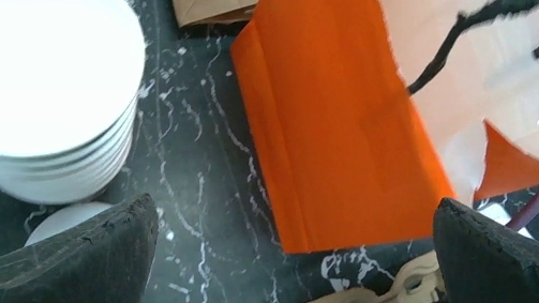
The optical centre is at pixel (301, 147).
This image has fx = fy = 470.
Estimate the position of the white round lid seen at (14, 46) with respect to the gripper's fingertips: three numbers x, y, z in centimetres, camera axes x right, y down, z forward. [-11.0, -5.7, 3.0]
